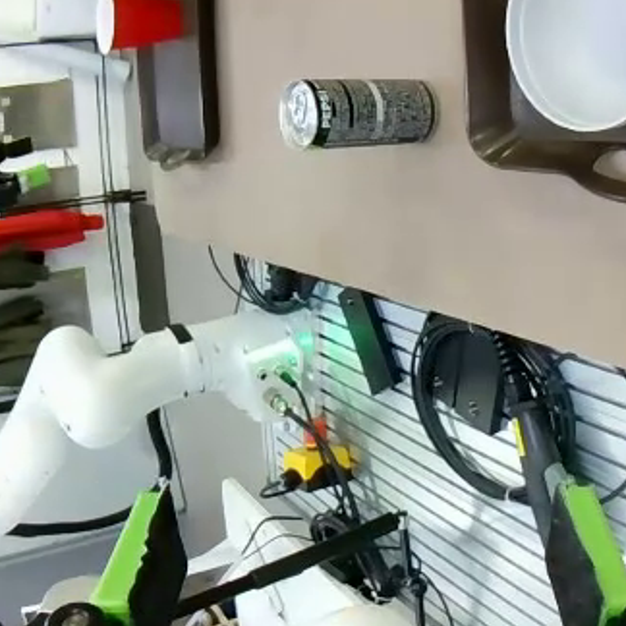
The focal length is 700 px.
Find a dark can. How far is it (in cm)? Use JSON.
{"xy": [327, 113], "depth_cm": 47.6}
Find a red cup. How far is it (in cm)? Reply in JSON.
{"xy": [134, 22], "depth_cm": 84.8}
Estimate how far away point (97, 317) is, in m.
4.225
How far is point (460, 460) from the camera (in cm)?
81.4
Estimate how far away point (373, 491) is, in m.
1.016
